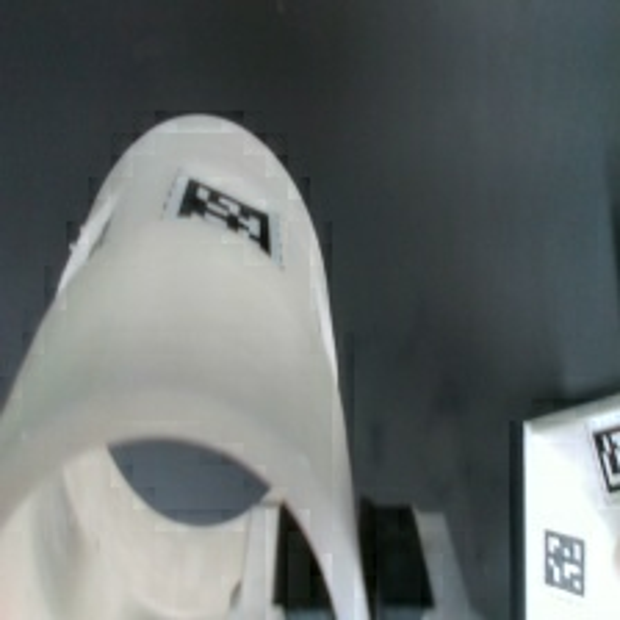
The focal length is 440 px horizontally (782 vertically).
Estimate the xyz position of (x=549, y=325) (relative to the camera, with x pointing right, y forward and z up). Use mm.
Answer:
(135, 252, -7)

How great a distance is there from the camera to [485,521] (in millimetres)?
260

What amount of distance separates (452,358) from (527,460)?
0.06m

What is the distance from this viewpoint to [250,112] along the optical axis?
0.22 metres

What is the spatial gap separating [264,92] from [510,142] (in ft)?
0.44

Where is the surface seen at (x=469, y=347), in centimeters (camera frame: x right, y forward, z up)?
(8.8, 24.8, -1.4)

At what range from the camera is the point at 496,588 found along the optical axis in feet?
0.87

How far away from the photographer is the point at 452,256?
0.24 metres

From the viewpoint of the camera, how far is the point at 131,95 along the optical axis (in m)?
0.21

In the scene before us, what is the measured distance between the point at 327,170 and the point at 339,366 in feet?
0.20

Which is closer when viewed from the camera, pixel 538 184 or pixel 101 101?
pixel 101 101

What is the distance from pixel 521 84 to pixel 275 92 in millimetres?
132

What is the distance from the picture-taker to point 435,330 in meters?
0.24

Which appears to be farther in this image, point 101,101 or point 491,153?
point 491,153

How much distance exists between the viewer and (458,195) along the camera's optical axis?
0.24 m

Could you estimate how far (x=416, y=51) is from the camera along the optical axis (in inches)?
8.98

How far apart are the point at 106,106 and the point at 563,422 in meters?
0.27

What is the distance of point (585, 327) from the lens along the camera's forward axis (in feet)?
0.84

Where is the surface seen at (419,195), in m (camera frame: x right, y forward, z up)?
(0.057, 0.236, 0.033)

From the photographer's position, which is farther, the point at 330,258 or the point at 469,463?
the point at 469,463

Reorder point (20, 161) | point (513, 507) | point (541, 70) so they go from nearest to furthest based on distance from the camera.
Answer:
point (20, 161)
point (541, 70)
point (513, 507)

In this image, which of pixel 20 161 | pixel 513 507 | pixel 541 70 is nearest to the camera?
pixel 20 161

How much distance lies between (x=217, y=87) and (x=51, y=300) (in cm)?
10.4
